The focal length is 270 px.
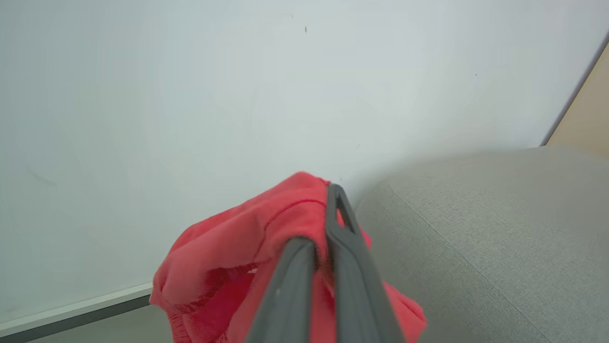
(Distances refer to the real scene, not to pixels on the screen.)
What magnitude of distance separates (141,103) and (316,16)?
312 millimetres

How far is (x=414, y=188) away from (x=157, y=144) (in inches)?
19.71

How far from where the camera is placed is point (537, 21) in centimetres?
72.7

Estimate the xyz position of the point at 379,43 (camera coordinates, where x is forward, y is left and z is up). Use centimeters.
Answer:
(54.4, -15.4, 26.2)

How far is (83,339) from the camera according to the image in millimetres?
506

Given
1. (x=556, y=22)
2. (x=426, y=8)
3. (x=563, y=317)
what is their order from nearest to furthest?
(x=563, y=317)
(x=426, y=8)
(x=556, y=22)

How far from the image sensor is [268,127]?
0.527 metres

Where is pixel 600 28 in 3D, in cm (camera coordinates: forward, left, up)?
(95.8, -120.4, 59.0)

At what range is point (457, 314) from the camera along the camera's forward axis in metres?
0.414

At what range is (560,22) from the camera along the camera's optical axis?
0.793 m

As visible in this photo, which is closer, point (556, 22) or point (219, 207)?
point (219, 207)

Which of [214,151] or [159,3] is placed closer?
[159,3]

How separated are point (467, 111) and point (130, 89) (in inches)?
34.00

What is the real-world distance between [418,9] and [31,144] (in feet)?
2.299

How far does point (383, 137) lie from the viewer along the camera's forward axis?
2.284 ft

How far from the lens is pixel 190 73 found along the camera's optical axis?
0.420 meters

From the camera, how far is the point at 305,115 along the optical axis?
55.1 cm

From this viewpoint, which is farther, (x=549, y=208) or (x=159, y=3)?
(x=549, y=208)

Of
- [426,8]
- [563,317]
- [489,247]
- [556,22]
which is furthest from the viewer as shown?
[556,22]

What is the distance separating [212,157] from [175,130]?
79 mm

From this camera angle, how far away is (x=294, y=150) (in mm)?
584

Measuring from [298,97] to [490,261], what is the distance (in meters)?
0.453

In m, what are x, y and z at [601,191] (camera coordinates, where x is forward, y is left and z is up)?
(0.588, -0.748, -0.048)
